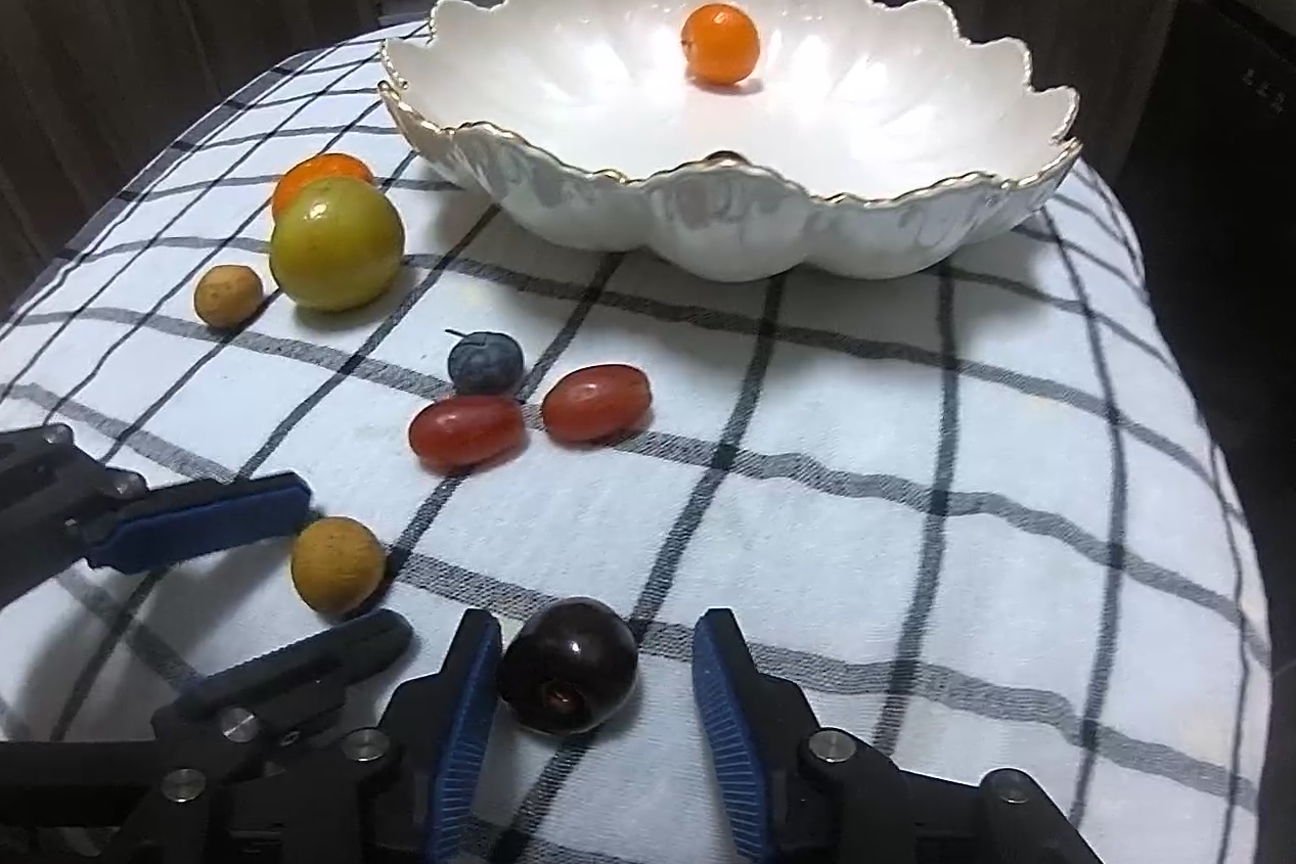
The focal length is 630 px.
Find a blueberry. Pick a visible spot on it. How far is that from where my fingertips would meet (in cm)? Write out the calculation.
Where the fingertips would meet: pixel (602, 630), depth ≈ 12.9 cm
Blueberry: pixel (488, 364), depth ≈ 17.3 cm
Ahead = object depth - fingertip depth = 17.3 - 12.9 = 4.4 cm
Right of the fingertips ≈ -3.1 cm
Down from the fingertips ≈ -6.2 cm
Straight-line distance = √(ahead² + right² + down²) = √(4.4² + (-3.1)² + (-6.2)²) = 8.2 cm
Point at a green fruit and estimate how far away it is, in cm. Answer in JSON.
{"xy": [341, 239], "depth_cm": 18.1}
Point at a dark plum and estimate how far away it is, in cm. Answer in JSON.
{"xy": [568, 669], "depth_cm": 10.8}
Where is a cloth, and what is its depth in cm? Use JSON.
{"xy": [954, 493], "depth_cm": 14.9}
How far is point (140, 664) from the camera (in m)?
0.132
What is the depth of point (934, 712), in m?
0.116
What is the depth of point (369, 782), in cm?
6.9
